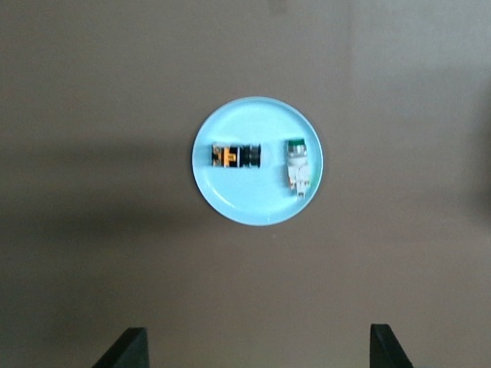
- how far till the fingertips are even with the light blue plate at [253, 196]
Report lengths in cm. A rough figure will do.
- 40cm more.
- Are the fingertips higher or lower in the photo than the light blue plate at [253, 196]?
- In the photo, the fingertips appear lower than the light blue plate at [253, 196].
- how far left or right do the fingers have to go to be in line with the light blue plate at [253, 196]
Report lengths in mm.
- 38mm left, more or less.
